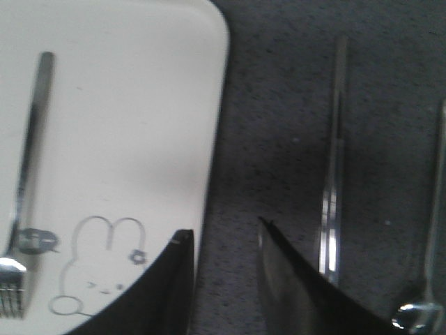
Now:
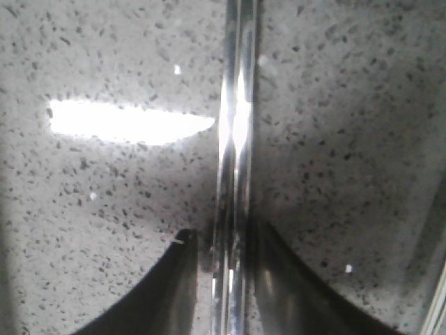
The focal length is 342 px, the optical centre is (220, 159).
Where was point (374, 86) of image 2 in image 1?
[389, 132]
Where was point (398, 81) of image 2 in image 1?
[399, 130]
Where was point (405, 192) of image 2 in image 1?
[410, 179]
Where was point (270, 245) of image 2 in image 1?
on the gripper
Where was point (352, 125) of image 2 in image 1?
[383, 149]
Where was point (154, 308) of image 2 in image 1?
on the gripper
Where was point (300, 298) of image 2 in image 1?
on the gripper
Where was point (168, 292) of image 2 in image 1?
on the gripper
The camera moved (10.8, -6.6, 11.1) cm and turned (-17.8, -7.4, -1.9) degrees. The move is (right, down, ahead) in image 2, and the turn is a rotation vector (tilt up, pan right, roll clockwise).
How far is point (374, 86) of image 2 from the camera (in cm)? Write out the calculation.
Match in image 1: (389, 132)
Lens distortion: small
Without the rotation = (389, 132) rotated by (17.8, 7.4, 1.9) degrees = (468, 19)
Disparity in x = 468 − 374 = 94 px
Pixels from centre = 468 − 220 = 248 px
Depth = (focal length × move right − pixels from centre × move ahead) / disparity = (342 × 10.8 − 248 × 11.1) / 94 = (3693.6 − 2752.8) / 94 = 940.8 / 94 = 10.0 cm
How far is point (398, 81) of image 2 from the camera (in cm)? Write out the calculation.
Match in image 1: (399, 130)
Lens distortion: small
Without the rotation = (399, 130) rotated by (17.8, 7.4, 1.9) degrees = (481, 17)
Disparity in x = 481 − 398 = 83 px
Pixels from centre = 481 − 220 = 261 px
Depth = (focal length × move right − pixels from centre × move ahead) / disparity = (342 × 10.8 − 261 × 11.1) / 83 = (3693.6 − 2897.1) / 83 = 796.5 / 83 = 9.6 cm
